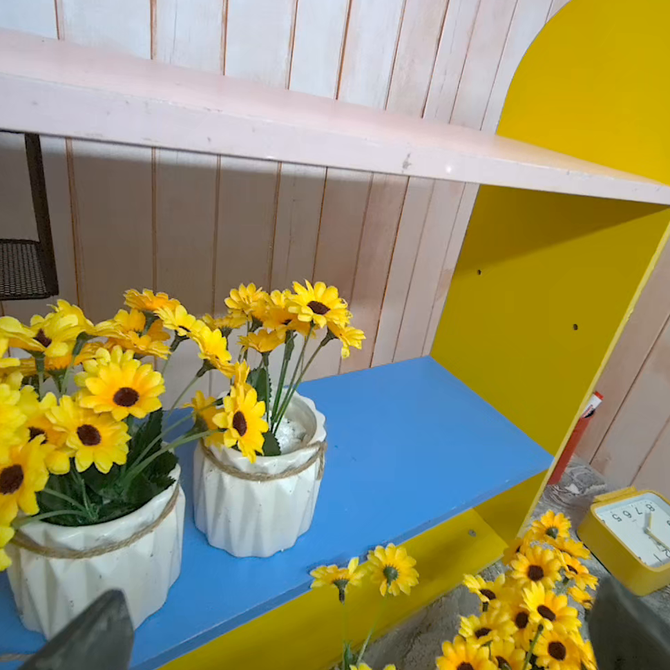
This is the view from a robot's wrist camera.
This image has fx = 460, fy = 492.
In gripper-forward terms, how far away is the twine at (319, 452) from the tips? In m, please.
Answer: Moving straight along its axis, the tool tip reaches the level of the twine at (319, 452) after 0.186 m.
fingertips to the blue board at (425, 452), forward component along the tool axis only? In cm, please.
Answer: The forward offset of the blue board at (425, 452) from the gripper's fingertips along the gripper's axis is 28.9 cm.
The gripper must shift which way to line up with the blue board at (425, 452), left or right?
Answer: The blue board at (425, 452) lies to the gripper's right.
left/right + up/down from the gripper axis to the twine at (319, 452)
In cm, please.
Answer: The in-plane displacement from the gripper axis to the twine at (319, 452) amounts to 2.8 cm to the left and 11.8 cm down.
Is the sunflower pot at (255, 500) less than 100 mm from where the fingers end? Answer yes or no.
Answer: No
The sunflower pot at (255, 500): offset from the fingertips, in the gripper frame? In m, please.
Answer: The fingertips will meet the sunflower pot at (255, 500) after a gripper-frame move of 0.067 m to the left, 0.129 m down and 0.157 m forward.
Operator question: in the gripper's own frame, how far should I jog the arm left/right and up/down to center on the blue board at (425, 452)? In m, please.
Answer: Aligning the claw with the blue board at (425, 452) in the tool frame takes 0.062 m to the right and 0.203 m down.
